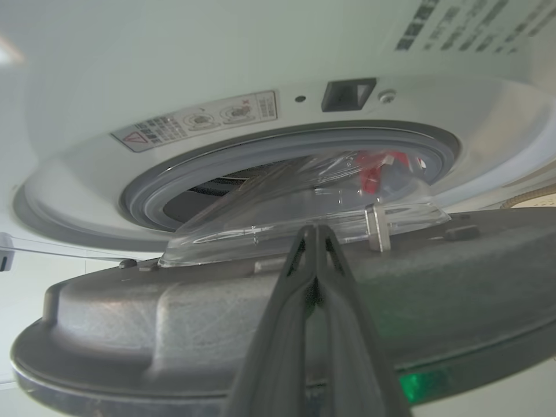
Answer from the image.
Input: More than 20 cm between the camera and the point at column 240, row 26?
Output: No.
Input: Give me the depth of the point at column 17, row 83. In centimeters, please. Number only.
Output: 9.6
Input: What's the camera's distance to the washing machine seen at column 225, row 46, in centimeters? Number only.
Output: 8.7
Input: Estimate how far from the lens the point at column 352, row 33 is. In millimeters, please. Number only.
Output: 85
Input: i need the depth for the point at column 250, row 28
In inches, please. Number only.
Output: 3.3
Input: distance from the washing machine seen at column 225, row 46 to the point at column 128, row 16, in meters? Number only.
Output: 0.024
